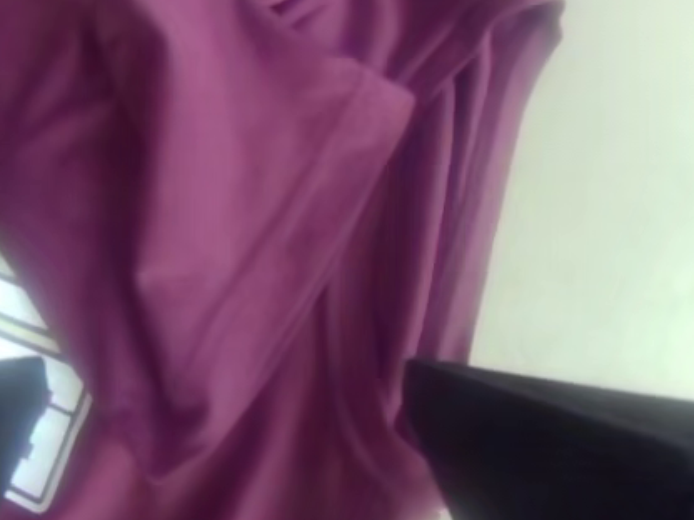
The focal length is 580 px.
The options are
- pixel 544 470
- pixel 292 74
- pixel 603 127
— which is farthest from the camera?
pixel 603 127

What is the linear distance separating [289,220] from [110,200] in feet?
0.204

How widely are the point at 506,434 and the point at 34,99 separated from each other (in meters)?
0.200

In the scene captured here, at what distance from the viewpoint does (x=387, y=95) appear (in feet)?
0.652

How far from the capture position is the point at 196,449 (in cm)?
16.6

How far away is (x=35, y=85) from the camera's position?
191 millimetres

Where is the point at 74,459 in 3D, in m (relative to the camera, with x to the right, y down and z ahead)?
(-0.094, 0.073, 0.180)

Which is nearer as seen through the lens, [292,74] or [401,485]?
[401,485]

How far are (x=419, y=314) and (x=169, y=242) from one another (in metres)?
0.085

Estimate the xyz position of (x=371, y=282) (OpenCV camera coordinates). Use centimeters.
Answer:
(0.9, 0.8, 20.0)

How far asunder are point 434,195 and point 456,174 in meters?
0.015

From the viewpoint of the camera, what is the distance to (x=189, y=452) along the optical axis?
166 millimetres

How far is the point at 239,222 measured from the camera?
0.190 m

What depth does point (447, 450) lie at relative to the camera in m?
0.094

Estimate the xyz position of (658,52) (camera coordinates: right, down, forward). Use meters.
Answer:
(0.154, -0.094, 0.233)

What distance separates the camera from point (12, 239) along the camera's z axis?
7.20 inches

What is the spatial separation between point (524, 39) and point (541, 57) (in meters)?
0.013

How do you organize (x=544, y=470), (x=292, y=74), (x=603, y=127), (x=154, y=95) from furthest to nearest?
(x=603, y=127), (x=292, y=74), (x=154, y=95), (x=544, y=470)

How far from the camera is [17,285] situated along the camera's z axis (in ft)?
0.598

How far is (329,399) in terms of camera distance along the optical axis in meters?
0.189

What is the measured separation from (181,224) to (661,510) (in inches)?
6.30

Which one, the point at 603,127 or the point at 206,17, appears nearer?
the point at 206,17

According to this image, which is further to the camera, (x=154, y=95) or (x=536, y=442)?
(x=154, y=95)
